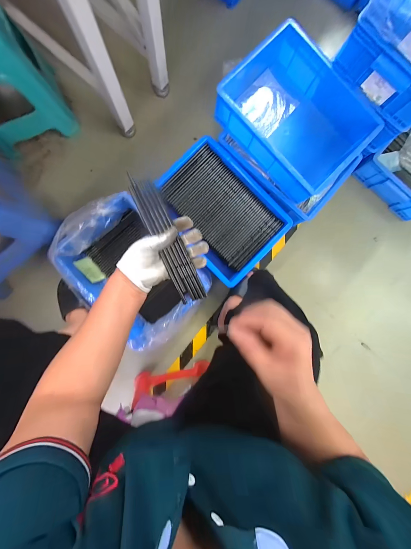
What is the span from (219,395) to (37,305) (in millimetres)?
736

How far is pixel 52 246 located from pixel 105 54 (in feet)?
1.696

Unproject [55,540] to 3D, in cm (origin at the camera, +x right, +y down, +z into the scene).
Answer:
(-10.2, 18.1, 14.3)

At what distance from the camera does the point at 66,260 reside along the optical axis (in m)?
0.664

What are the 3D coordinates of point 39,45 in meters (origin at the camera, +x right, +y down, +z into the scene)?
(-0.533, -0.733, 0.677)

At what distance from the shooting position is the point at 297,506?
0.590 feet

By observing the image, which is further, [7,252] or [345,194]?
[345,194]

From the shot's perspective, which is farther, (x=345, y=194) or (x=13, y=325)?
(x=345, y=194)

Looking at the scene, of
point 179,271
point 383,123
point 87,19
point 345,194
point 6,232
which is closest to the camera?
point 179,271

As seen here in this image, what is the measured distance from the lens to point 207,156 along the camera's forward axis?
2.327 ft

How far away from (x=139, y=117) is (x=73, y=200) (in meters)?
0.393

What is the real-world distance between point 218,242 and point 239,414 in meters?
0.492

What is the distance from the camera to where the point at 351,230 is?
93.4 cm

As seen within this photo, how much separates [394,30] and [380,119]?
197 mm

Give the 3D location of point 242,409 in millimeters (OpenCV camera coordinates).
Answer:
(63, 227, 355)

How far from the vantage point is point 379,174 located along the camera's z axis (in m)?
0.789

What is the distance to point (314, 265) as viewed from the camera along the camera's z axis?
1100 millimetres

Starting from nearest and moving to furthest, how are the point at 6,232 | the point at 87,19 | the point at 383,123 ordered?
1. the point at 87,19
2. the point at 6,232
3. the point at 383,123

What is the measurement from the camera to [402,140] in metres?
0.875

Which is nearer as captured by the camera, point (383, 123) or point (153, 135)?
point (383, 123)

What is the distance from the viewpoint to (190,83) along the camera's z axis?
30.98 inches

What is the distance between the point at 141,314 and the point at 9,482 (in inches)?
22.35

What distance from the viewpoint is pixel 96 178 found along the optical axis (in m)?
0.787
